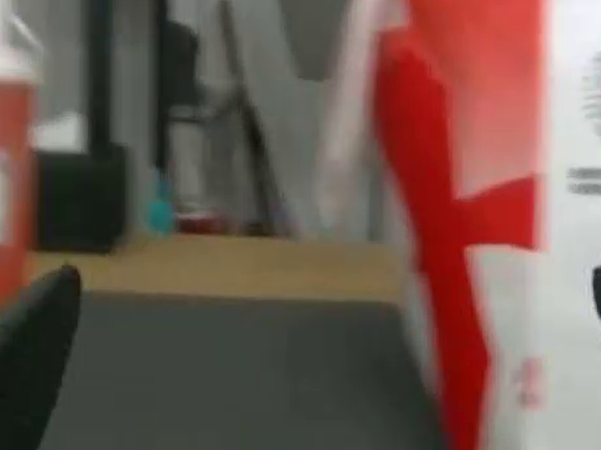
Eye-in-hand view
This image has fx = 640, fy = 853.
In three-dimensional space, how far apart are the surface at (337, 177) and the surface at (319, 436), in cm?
13.8 cm

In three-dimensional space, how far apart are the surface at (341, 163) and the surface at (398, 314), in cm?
29.6 cm

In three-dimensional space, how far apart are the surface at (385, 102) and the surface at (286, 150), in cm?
261.4 cm

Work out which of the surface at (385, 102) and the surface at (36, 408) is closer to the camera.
the surface at (36, 408)

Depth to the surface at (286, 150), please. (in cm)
300.9 cm

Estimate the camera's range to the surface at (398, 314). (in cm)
68.2 cm

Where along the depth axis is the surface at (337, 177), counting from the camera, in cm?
42.1 cm

